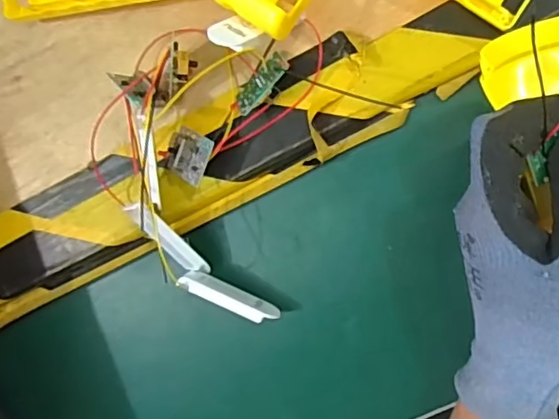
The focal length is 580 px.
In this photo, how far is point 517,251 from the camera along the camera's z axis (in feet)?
0.752

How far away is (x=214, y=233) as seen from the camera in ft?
1.173

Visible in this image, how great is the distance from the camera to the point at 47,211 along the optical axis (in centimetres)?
37.3

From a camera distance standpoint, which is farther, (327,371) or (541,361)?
(327,371)

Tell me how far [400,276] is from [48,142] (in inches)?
8.71

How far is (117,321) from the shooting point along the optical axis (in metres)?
0.380

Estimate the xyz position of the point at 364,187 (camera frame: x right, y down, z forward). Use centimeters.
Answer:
(4.9, -1.2, 32.3)

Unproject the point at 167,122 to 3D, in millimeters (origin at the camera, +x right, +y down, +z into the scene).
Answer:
(-62, -50, 345)

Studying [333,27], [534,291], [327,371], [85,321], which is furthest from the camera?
[85,321]

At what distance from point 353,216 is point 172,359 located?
143 millimetres

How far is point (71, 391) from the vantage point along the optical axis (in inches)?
15.85

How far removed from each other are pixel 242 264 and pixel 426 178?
0.394 ft

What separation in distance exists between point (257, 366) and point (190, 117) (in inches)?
5.93

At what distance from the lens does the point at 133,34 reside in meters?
0.343

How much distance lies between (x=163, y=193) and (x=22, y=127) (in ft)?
0.328

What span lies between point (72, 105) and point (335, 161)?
0.160 meters

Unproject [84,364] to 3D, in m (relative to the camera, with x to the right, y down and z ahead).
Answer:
(-0.119, 0.097, 0.395)

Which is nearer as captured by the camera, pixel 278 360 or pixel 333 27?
pixel 333 27

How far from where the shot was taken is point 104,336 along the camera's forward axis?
38.4 centimetres

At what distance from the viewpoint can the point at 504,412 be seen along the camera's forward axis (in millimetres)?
253

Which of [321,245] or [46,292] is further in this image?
[46,292]

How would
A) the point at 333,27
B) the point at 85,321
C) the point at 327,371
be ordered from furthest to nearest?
the point at 85,321, the point at 327,371, the point at 333,27

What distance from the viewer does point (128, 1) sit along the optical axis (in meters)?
0.322
